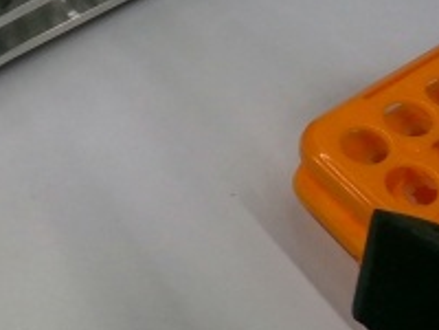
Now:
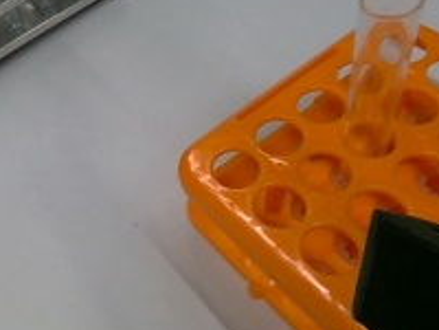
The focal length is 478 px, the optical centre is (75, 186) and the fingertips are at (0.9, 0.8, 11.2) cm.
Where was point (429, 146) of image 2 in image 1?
out of view
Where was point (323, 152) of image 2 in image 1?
out of view
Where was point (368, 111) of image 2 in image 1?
out of view
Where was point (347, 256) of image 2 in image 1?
out of view
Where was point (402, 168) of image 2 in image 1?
out of view
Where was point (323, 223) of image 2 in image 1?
out of view
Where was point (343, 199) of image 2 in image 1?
out of view
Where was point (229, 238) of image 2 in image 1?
[346, 214]
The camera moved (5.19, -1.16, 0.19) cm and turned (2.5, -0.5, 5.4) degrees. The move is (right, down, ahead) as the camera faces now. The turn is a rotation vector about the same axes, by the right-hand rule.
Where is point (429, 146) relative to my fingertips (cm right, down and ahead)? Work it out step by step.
Match in image 1: out of view, so can't triangulate
Depth ≈ 17.0 cm
Right of the camera = (x - centre x) · depth / focal length = (429 - 75) · 17.0 / 478 = 12.6 cm
Down from the camera = (y - centre y) · depth / focal length = (146 - 186) · 17.0 / 478 = -1.4 cm
Offset = (right, down, depth) - fingertips = (12.6, -1.4, 17.0) - (0.9, 0.8, 11.2) = (11.7, -2.2, 5.8) cm
If I closed now, would that point be between the fingertips? no
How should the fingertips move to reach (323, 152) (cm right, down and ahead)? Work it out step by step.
Match in image 1: out of view, so can't triangulate
Depth ≈ 18.0 cm
Right of the camera = (x - centre x) · depth / focal length = (323 - 75) · 18.0 / 478 = 9.3 cm
Down from the camera = (y - centre y) · depth / focal length = (152 - 186) · 18.0 / 478 = -1.3 cm
Offset = (right, down, depth) - fingertips = (9.3, -1.3, 18.0) - (0.9, 0.8, 11.2) = (8.4, -2.1, 6.8) cm
If I closed now, would that point be between the fingertips? no
